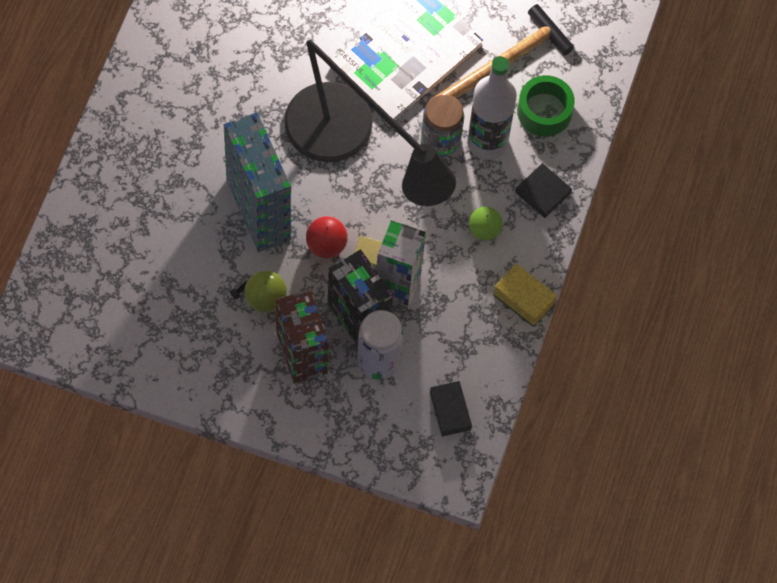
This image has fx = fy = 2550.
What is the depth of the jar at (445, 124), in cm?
459.0
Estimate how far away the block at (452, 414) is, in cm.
463.2
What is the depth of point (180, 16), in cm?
479.0
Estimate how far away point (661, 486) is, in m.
5.281
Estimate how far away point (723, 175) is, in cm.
557.1
